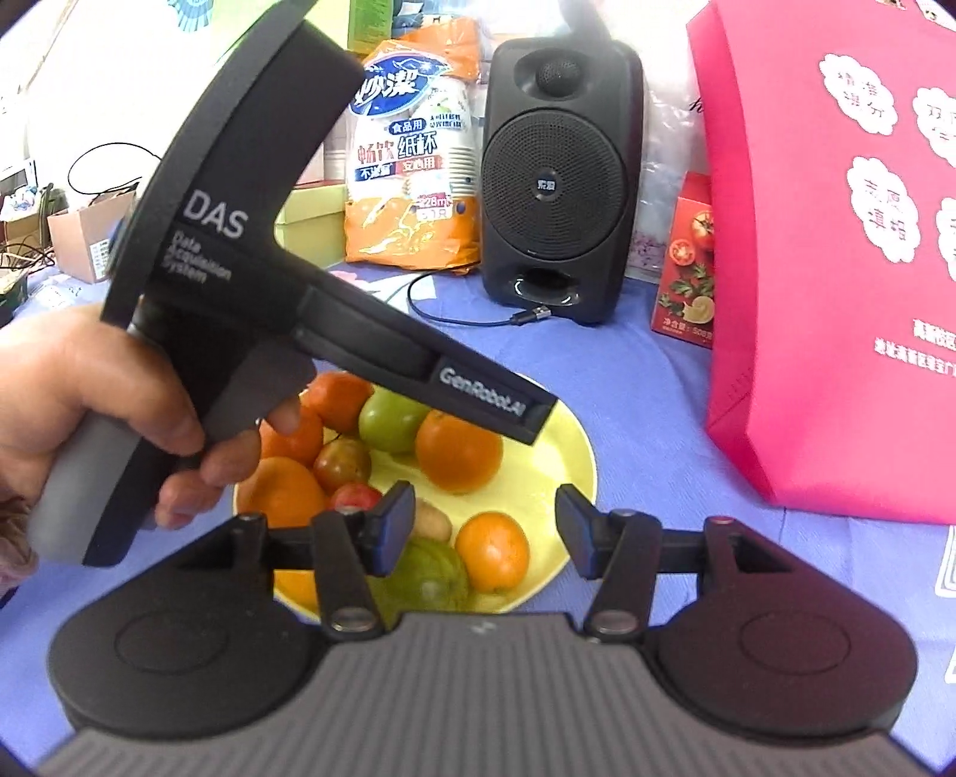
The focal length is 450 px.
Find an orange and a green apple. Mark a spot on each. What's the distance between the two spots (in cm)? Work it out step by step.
Orange: at (459, 455), depth ≈ 19.8 cm
Green apple: at (392, 419), depth ≈ 21.9 cm
Offset in the image plane ≈ 3.7 cm
Depth offset = 21.9 − 19.8 = 2.1 cm
Straight-line distance = √(offset in the image plane² + depth offset²) = √(3.7² + 2.1²) = 4.3 cm
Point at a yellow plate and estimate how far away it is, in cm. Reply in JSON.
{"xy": [568, 455], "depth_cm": 22.6}
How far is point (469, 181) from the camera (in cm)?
40.0
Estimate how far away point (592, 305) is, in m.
0.339
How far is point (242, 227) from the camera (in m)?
0.079
